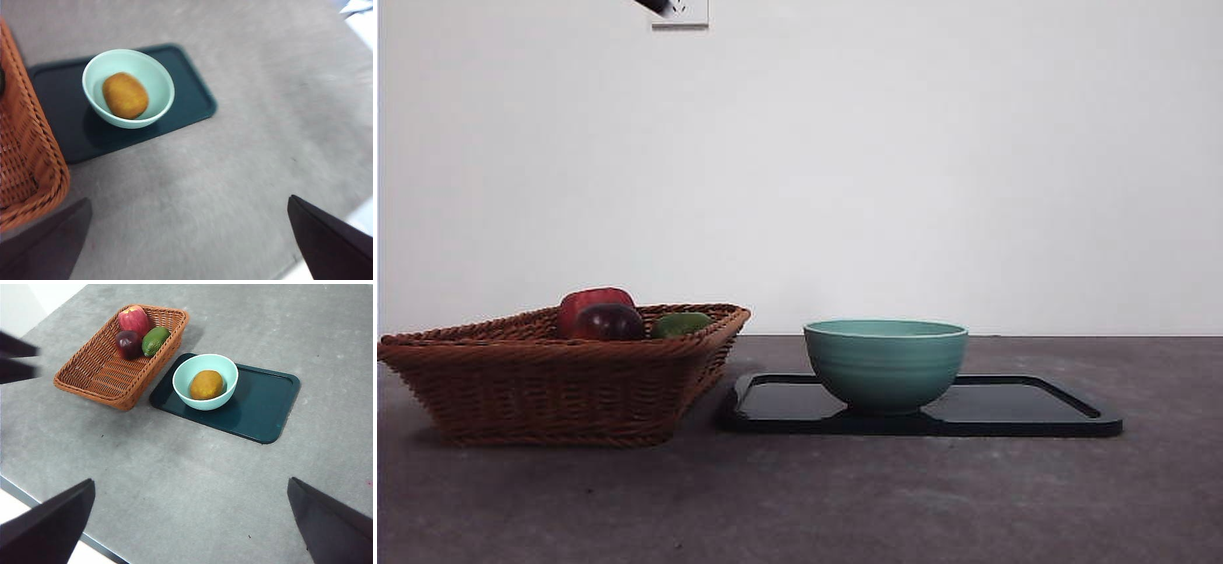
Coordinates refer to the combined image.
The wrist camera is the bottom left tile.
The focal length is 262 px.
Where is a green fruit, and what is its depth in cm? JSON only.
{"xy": [154, 340], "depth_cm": 56.1}
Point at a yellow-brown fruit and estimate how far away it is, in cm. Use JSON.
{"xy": [205, 384], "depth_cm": 47.1}
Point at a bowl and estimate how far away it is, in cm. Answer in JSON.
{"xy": [205, 403], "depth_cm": 44.4}
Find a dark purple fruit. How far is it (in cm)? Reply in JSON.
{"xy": [127, 342], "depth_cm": 56.7}
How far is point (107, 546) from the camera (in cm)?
38.6
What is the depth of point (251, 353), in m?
0.573
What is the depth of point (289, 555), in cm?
34.1
